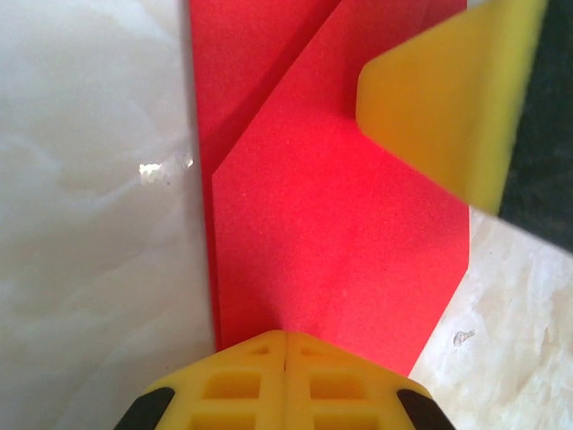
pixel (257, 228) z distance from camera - 8.7cm
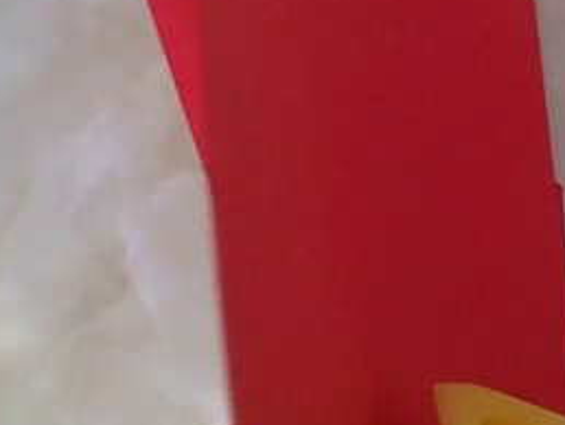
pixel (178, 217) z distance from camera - 15.1cm
